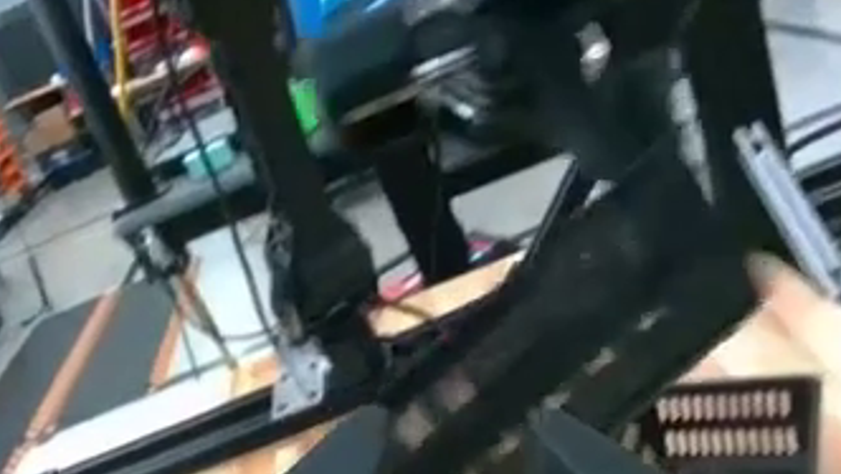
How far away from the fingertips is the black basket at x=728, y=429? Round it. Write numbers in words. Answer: Forty-four centimetres
